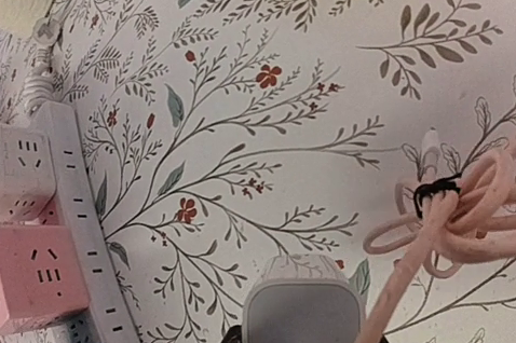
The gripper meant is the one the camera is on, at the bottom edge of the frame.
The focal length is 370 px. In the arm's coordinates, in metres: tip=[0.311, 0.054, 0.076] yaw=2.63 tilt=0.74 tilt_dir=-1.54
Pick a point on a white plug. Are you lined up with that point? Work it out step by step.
White plug: pixel (301, 325)
Going straight down, the gripper lands at: (304, 340)
Offset right in the image ≈ 0.008 m
Offset up in the image ≈ 0.012 m
Image right, in the arm's axes = (cos(yaw), sin(yaw)) = (cos(2.63), sin(2.63)) = (-0.872, 0.490)
Image up, in the arm's axes = (-sin(yaw), cos(yaw)) = (-0.490, -0.872)
Move = offset right * image right + offset up * image up = 0.008 * (-0.872, 0.490) + 0.012 * (-0.490, -0.872) = (-0.013, -0.007) m
Target = tip + move = (0.311, 0.054) + (-0.013, -0.007) = (0.298, 0.047) m
Distance to move = sqrt((-0.013)^2 + (-0.007)^2) = 0.015 m
Lined up (within 0.02 m)? 0.015 < 0.02, so yes
